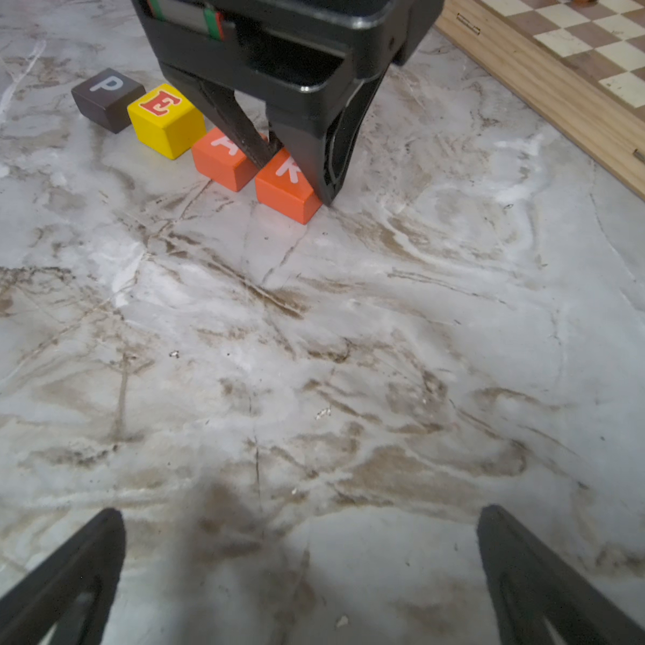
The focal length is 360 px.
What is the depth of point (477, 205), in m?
0.196
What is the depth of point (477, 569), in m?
0.116
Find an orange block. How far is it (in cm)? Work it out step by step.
Position in the image: (283, 186)
Opposite edges: (264, 167), (312, 215)
Size in pixels = √((312 - 264)² + (215 - 167)²) = 68 px
Actual size ≈ 3.3 cm
Distance from the camera = focal length × actual size / size in pixels = 360 × 3.3 / 68 = 17.5 cm
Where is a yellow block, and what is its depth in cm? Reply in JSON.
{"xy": [168, 122], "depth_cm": 19.3}
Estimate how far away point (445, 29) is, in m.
0.280
